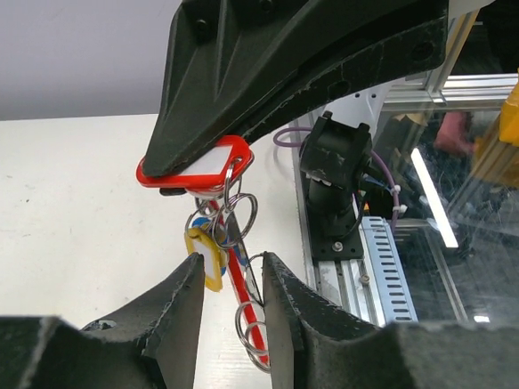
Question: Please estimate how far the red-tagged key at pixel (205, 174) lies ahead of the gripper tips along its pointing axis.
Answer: 1.1 centimeters.

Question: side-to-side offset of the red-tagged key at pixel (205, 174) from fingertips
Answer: Left 1.1 centimeters.

